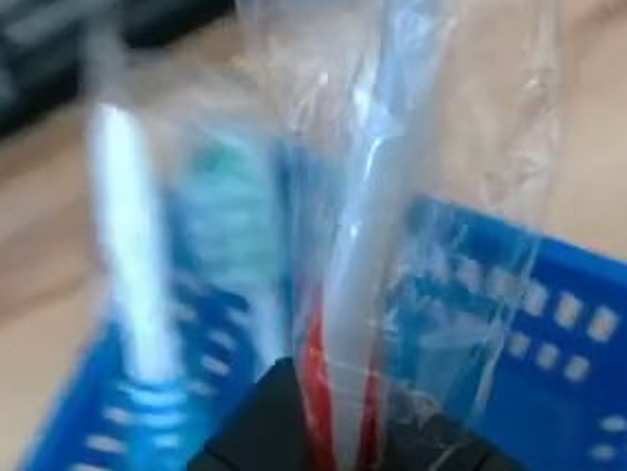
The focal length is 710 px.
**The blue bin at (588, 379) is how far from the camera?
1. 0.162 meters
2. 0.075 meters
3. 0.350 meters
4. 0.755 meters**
1

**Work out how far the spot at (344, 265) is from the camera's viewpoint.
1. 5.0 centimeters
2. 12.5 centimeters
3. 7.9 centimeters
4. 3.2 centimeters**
2

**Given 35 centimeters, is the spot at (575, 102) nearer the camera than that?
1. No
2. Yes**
2

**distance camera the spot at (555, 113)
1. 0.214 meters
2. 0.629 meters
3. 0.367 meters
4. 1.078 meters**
1

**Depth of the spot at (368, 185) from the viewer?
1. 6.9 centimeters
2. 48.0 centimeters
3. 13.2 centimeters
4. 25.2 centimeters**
3

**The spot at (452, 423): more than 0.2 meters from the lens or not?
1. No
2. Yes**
1

